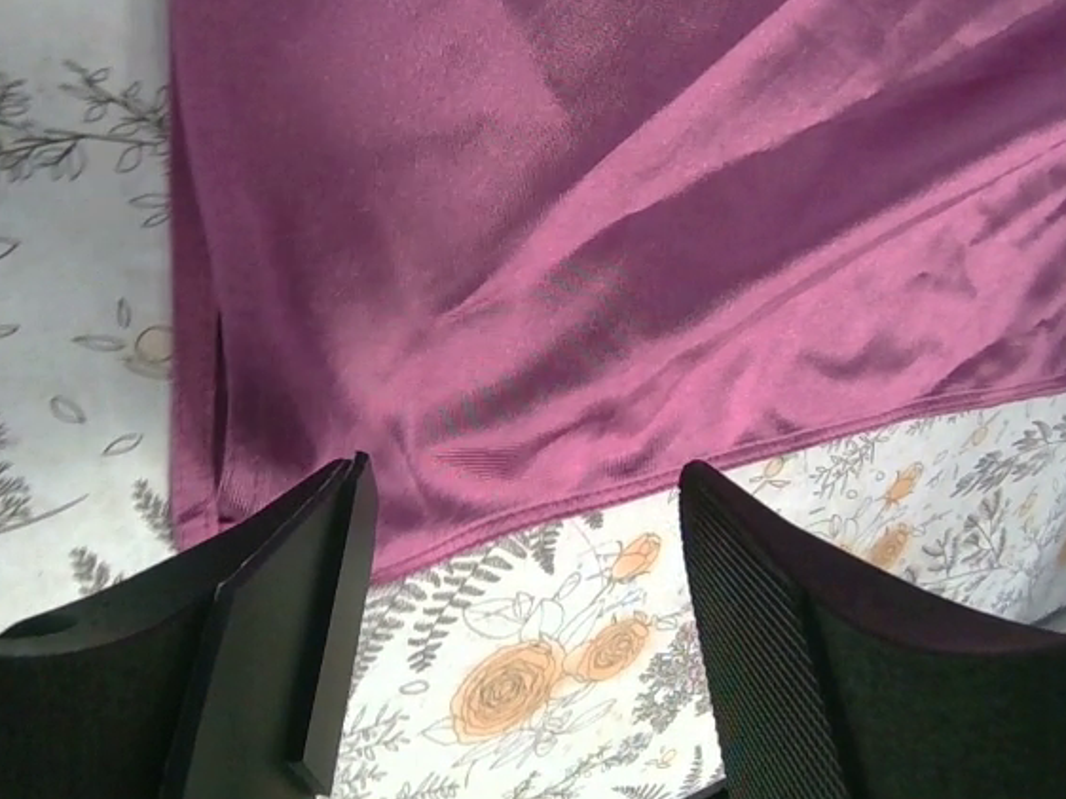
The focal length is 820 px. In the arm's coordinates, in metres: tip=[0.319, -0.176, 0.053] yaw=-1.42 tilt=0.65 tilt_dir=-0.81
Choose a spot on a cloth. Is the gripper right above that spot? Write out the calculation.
Cloth: at (666, 185)
Where the gripper would land: (422, 369)
Error right in the picture ≈ 0.064 m
Error up in the picture ≈ 0.032 m
Picture right, in the arm's axes = (cos(yaw), sin(yaw)) = (cos(-1.42), sin(-1.42)) = (0.150, -0.989)
Picture up, in the arm's axes = (-sin(yaw), cos(yaw)) = (0.989, 0.150)
Move = error right × picture right + error up × picture up = 0.064 × (0.150, -0.989) + 0.032 × (0.989, 0.150) = (0.041, -0.058) m
Target = tip + move = (0.319, -0.176) + (0.041, -0.058) = (0.360, -0.234) m
Distance to move = √(0.041² + (-0.058)²) = 0.071 m
Lined up (within 0.02 m)? 0.071 ≥ 0.02, so no
